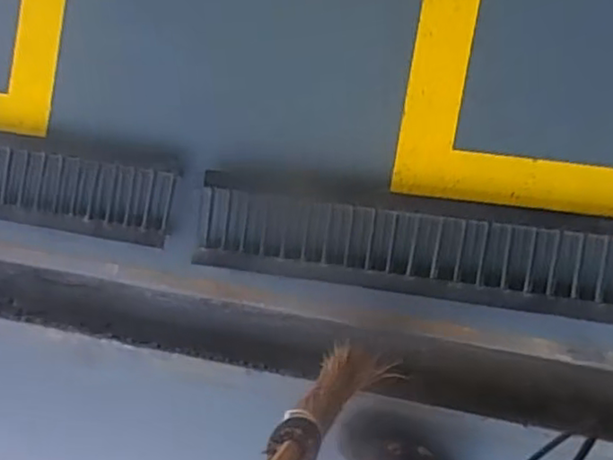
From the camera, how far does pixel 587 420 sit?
4.055 ft

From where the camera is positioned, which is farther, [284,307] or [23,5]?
[23,5]

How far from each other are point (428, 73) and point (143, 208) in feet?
2.038

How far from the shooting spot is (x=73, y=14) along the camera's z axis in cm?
142.0

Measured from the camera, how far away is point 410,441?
115.3cm

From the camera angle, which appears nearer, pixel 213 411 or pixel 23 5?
pixel 213 411

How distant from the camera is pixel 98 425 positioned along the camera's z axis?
1308 mm

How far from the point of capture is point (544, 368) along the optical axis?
1.227m

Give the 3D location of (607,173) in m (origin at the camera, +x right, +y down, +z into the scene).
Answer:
(0.547, -0.095, 1.227)

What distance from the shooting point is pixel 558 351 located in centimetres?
117.8

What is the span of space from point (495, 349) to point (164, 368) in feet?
2.192

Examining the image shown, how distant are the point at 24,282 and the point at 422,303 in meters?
0.901

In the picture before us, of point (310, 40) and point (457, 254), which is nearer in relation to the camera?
point (457, 254)

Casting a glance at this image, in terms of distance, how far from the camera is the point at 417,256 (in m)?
1.217

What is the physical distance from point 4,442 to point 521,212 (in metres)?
1.177

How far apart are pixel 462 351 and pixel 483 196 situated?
299 millimetres

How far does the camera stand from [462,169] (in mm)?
1261

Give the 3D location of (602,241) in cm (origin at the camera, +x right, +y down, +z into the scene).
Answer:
(52.3, 2.7, 117.1)

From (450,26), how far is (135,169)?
675 millimetres

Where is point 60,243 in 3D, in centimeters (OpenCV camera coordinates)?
(-53.4, 3.2, 136.9)

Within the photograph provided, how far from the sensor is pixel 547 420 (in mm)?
1250
